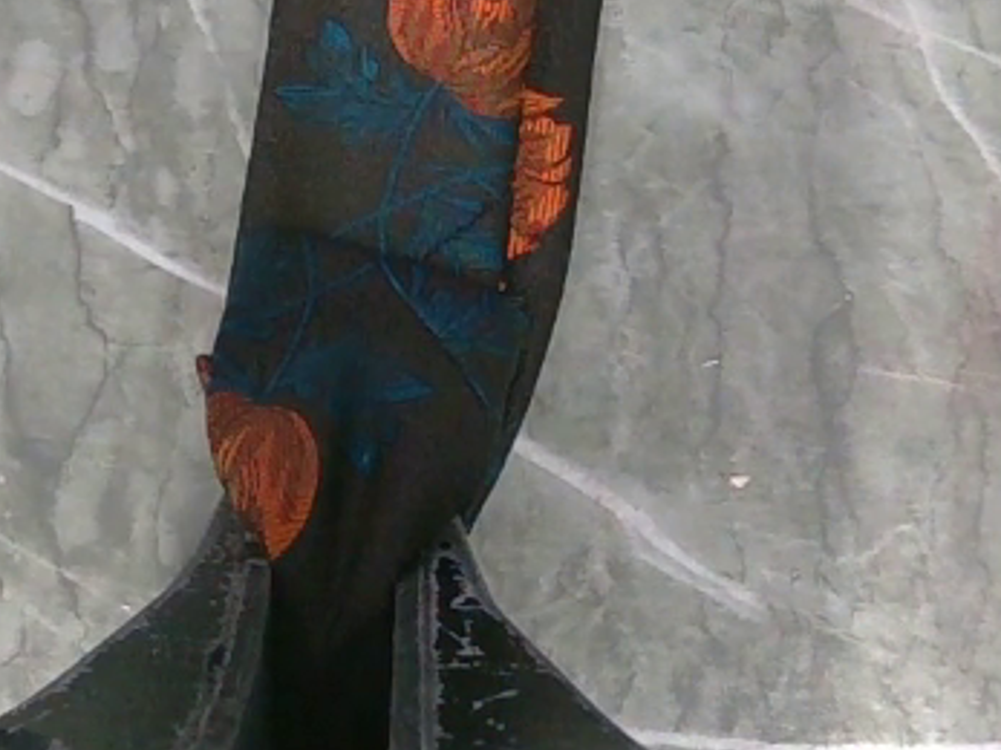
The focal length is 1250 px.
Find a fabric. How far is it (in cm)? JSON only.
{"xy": [367, 367], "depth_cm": 14.3}
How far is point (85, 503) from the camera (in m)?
0.159
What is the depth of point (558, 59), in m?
0.156
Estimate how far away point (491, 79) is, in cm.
15.0
